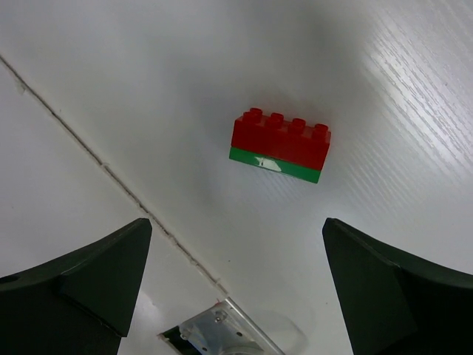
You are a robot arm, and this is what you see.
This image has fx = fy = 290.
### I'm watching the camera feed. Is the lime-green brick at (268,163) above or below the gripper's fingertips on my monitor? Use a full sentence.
In the photo, the lime-green brick at (268,163) is above the gripper's fingertips.

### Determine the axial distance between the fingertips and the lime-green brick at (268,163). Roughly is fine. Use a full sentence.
Counting only the direction the gripper points, the lime-green brick at (268,163) is ahead of the jaw tips by 0.05 meters.

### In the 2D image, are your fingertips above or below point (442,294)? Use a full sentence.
In the 2D image, the fingertips are above point (442,294).

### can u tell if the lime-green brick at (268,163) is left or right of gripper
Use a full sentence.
In this image, the lime-green brick at (268,163) sits on the gripper's right.

